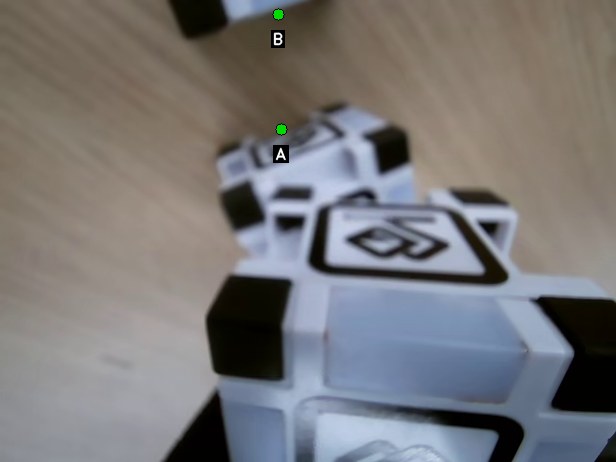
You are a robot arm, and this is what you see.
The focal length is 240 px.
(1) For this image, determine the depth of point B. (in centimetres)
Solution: Approximately 8.6 cm
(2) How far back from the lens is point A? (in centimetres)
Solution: Approximately 10.1 cm
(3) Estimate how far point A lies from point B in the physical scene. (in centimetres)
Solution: Approximately 3.9 cm
